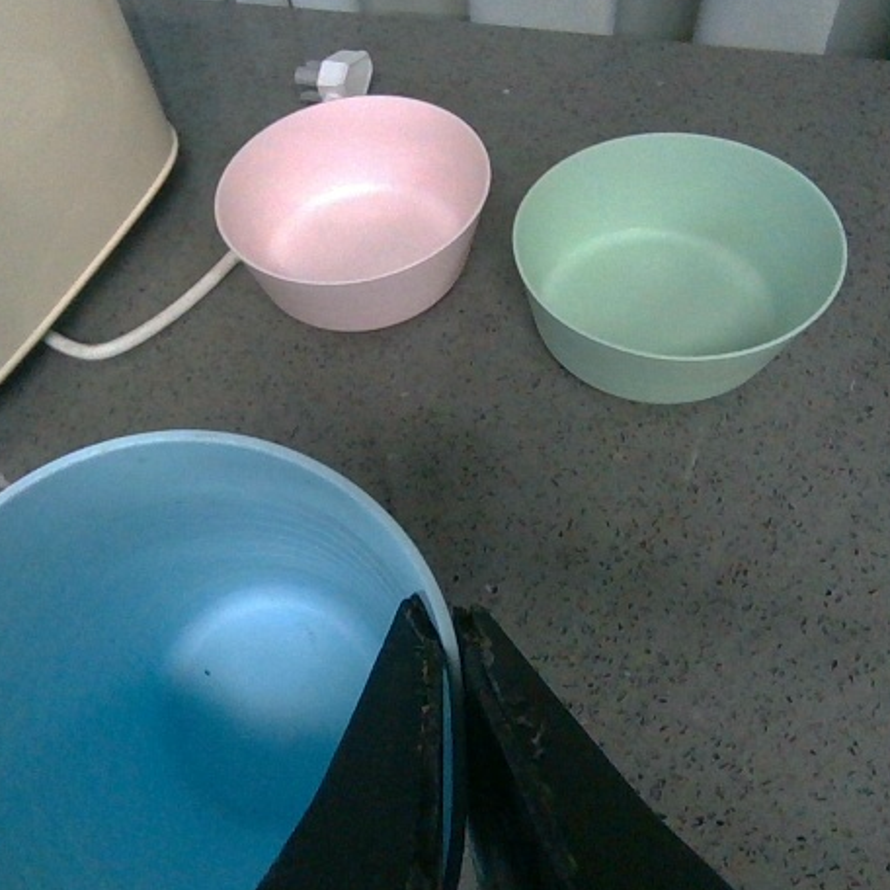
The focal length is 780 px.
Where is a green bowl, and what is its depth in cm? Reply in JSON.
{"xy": [682, 262], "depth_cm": 33.1}
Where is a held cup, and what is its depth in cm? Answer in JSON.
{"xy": [118, 693], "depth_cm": 14.3}
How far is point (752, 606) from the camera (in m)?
0.257
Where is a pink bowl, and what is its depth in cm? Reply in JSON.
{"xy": [354, 207], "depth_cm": 37.6}
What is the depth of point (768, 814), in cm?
22.5
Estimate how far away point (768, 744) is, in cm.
23.5
